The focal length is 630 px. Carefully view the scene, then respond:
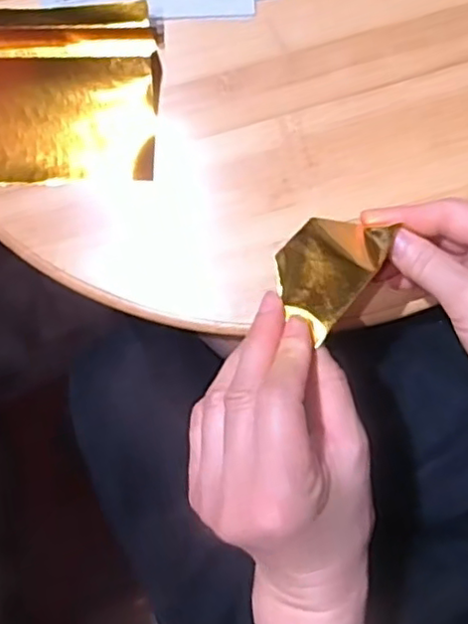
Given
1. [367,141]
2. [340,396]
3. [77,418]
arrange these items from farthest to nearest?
1. [77,418]
2. [367,141]
3. [340,396]

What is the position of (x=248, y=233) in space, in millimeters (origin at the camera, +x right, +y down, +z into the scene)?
(11, -54, 419)

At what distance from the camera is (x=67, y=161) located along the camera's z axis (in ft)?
1.425

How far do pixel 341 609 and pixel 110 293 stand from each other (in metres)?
0.229

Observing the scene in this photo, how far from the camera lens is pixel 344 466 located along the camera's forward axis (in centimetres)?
29.8

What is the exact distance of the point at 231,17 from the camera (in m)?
0.428

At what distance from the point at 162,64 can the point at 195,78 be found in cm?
2.5

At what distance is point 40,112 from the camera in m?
0.433

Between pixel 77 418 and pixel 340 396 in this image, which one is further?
pixel 77 418

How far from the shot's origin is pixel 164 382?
0.444 metres

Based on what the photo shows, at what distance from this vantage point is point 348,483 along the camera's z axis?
29.9cm

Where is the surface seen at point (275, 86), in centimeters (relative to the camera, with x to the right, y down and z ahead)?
(2.9, -15.8, 42.3)

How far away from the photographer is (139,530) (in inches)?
18.63

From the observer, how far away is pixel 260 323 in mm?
313

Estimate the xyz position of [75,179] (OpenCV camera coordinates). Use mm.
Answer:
(-107, -92, 434)

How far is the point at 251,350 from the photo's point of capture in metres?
0.305

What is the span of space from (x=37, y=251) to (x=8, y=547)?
49.2 centimetres

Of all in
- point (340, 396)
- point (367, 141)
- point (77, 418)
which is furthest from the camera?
point (77, 418)

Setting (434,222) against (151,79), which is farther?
(151,79)

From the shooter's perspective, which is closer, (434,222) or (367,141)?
(434,222)

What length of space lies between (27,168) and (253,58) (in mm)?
173

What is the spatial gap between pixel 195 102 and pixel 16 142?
0.408ft

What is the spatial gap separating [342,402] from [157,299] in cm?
16.4
